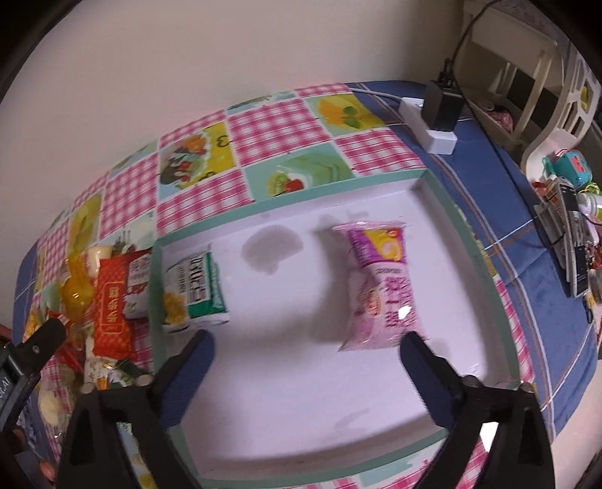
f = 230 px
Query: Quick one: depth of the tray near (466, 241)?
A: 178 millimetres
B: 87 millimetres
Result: A: 178 millimetres
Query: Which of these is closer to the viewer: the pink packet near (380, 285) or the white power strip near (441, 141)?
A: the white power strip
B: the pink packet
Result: B: the pink packet
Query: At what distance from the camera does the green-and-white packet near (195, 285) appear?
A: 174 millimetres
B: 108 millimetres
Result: A: 174 millimetres
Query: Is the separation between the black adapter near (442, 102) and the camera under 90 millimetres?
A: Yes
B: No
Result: B: No
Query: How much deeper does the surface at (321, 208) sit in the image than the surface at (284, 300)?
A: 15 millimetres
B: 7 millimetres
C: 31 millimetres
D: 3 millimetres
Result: C: 31 millimetres
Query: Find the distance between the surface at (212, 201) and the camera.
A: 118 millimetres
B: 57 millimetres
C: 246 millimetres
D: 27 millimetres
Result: C: 246 millimetres
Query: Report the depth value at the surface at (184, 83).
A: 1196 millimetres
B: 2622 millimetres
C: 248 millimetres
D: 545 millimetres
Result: C: 248 millimetres
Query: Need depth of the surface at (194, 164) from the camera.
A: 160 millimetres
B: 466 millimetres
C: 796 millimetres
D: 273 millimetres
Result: D: 273 millimetres
